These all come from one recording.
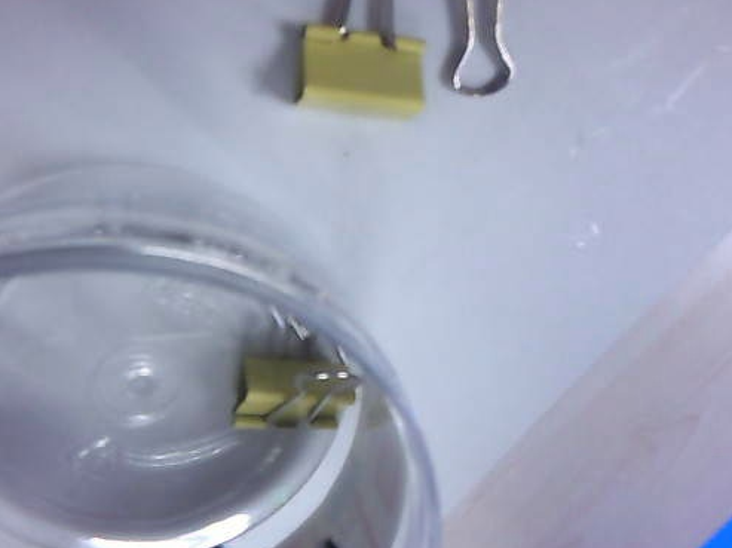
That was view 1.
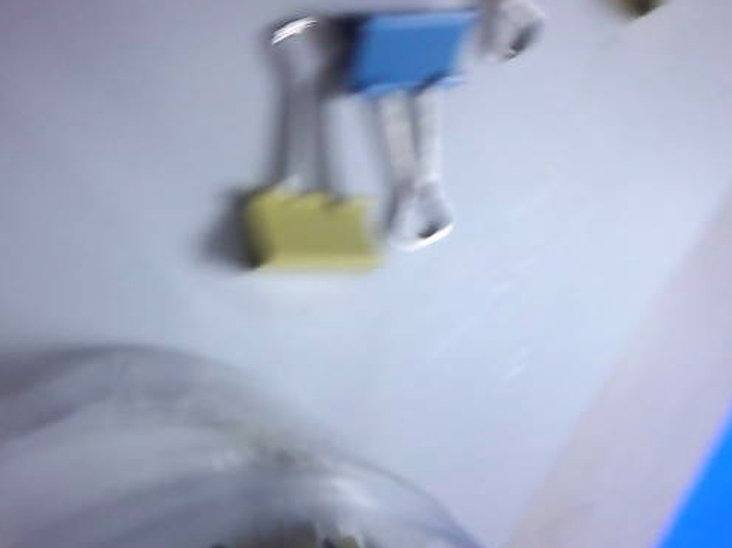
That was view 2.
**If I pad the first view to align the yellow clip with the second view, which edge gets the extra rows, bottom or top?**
Bottom.

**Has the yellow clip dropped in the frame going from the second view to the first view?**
Yes.

